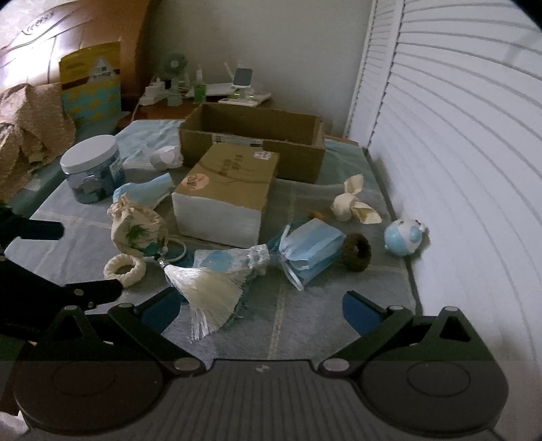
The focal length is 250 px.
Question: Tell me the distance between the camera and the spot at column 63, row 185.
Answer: Around 353 mm

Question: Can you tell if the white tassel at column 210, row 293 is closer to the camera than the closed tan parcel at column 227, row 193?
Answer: Yes

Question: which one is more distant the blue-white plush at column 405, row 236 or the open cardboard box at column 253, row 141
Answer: The open cardboard box

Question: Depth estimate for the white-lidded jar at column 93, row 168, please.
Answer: Around 290 mm

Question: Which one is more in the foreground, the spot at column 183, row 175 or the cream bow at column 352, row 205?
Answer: The cream bow at column 352, row 205

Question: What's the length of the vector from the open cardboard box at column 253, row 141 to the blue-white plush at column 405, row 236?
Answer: Around 241 mm

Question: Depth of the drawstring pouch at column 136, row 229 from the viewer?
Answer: Around 238 mm

